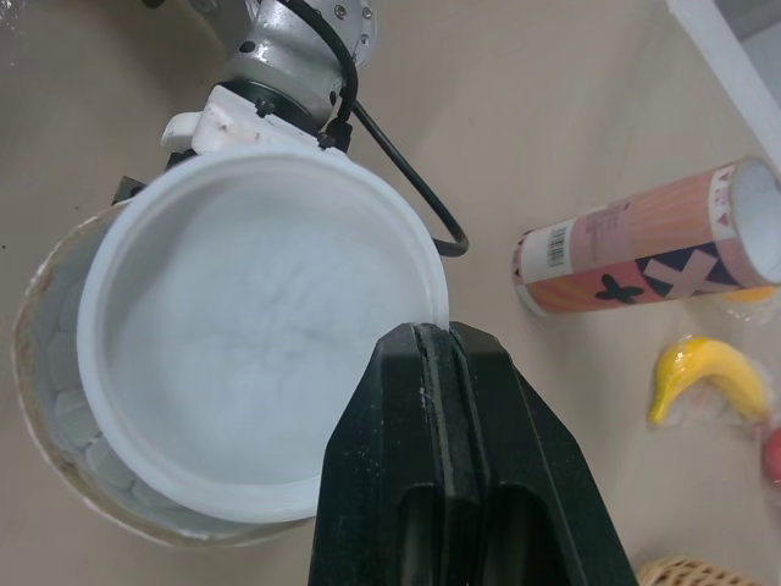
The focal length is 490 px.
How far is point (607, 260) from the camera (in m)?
0.283
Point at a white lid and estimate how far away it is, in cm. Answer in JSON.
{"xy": [256, 348], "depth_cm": 10.8}
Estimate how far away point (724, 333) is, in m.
0.480
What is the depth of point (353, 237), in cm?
11.0
